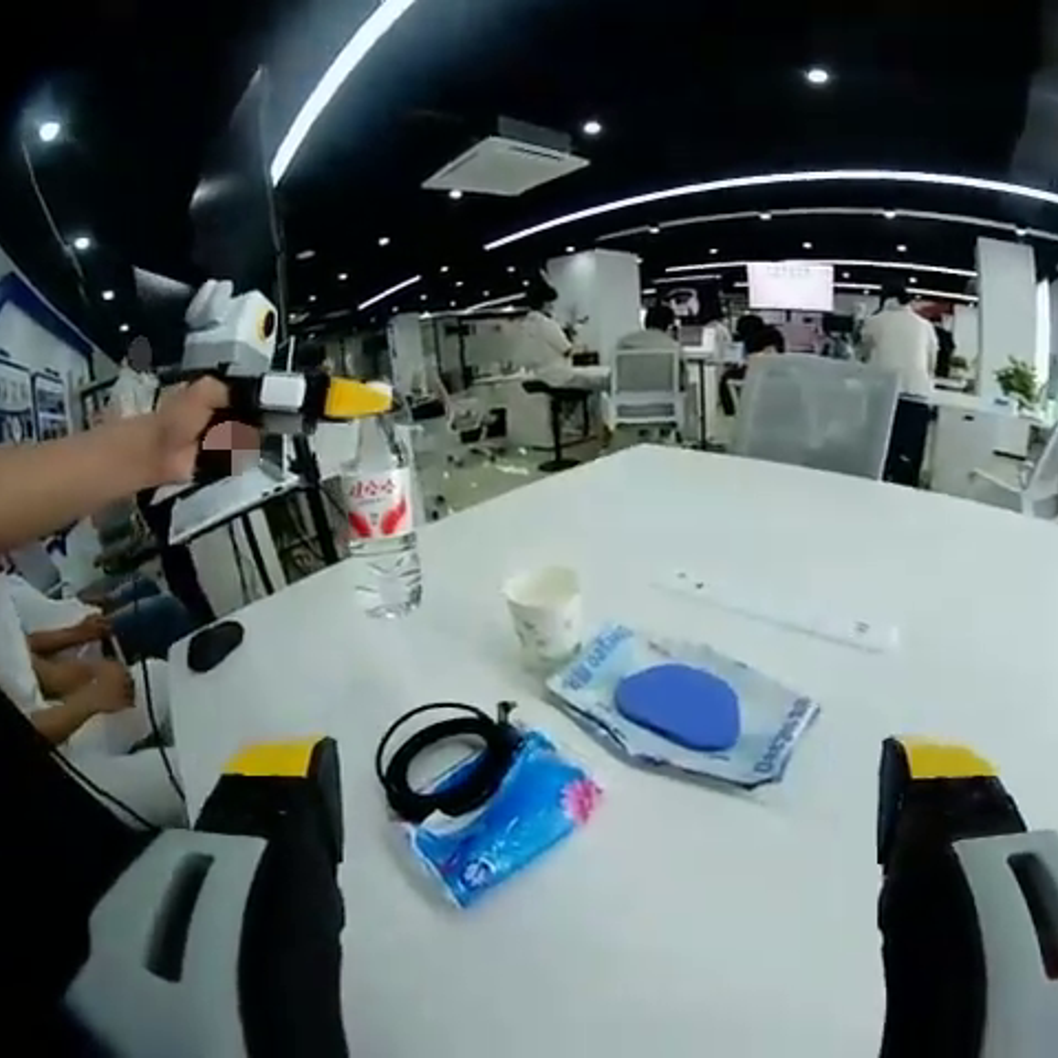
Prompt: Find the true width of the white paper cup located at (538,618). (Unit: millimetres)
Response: About 61mm across.

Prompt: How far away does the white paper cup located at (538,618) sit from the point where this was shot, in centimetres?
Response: About 40.3cm from the camera.

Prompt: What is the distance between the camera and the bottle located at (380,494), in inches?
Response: It's roughly 12.0in from the lens.

